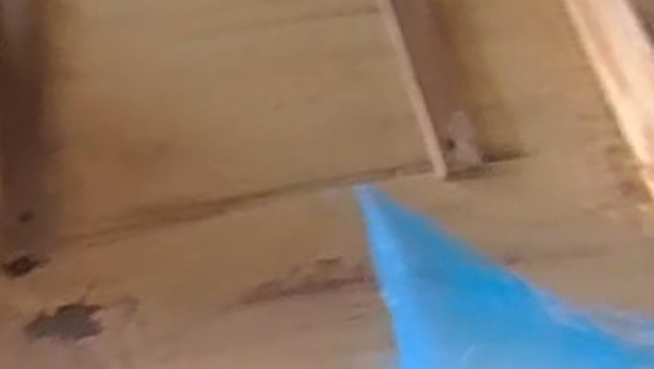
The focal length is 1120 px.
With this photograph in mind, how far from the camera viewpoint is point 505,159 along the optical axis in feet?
2.080

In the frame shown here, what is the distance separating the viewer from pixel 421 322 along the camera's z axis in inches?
17.16

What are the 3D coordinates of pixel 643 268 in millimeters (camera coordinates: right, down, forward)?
(170, 45, 601)

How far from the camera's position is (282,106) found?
652 mm

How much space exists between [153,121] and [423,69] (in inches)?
6.40

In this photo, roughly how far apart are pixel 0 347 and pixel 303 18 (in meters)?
0.268

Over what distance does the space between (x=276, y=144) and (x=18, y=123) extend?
0.484 feet

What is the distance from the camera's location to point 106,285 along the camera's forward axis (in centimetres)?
58.4

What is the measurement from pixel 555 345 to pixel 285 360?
172 mm

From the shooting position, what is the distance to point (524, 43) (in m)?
0.682

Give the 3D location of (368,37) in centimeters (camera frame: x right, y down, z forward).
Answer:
(2.5, -8.9, 67.8)

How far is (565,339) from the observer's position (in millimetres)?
427

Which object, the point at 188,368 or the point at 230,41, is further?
the point at 230,41

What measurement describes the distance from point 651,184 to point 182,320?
0.271m

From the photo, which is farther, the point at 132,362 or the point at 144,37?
the point at 144,37

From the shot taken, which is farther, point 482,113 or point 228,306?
point 482,113

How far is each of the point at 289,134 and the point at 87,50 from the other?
0.134 meters

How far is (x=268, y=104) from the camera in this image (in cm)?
65.0

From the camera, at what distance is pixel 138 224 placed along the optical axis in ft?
1.987

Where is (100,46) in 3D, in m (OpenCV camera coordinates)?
(-0.136, -0.082, 0.665)

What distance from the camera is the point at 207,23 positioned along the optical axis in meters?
0.681
